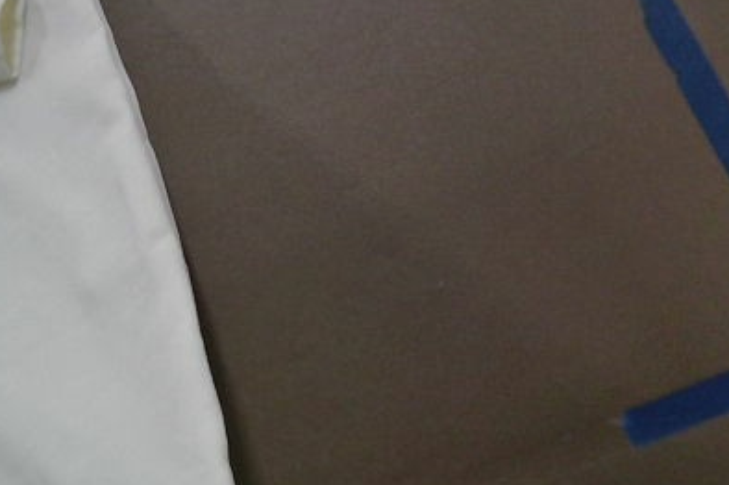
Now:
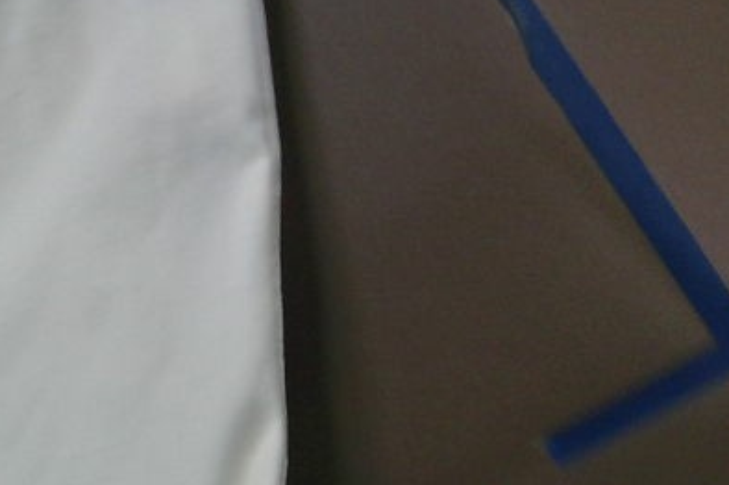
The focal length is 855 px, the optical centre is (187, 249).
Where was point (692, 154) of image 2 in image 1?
out of view
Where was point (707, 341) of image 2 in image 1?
out of view
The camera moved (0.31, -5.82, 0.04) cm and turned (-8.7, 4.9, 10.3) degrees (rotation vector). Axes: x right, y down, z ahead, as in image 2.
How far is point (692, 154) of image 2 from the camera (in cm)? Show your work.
Match in image 1: out of view, so can't triangulate
Estimated depth ≈ 23.5 cm
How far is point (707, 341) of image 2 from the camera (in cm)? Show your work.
Match in image 1: out of view, so can't triangulate
Estimated depth ≈ 23.6 cm
